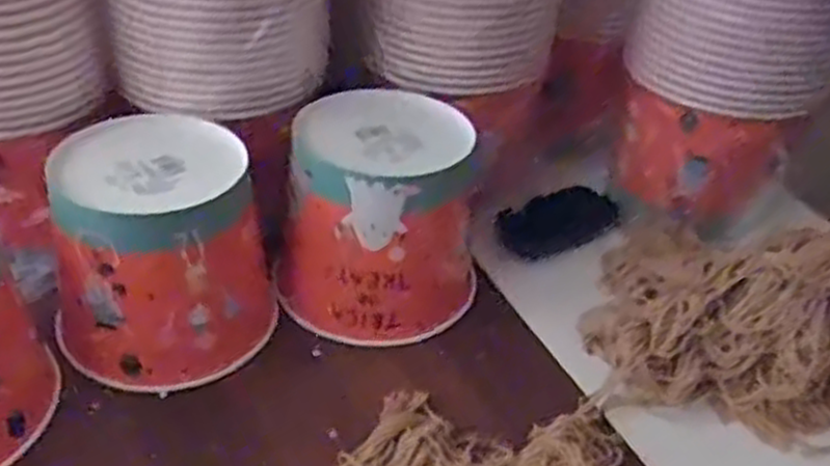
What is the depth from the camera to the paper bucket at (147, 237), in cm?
58.6
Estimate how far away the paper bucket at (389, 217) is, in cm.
63.2
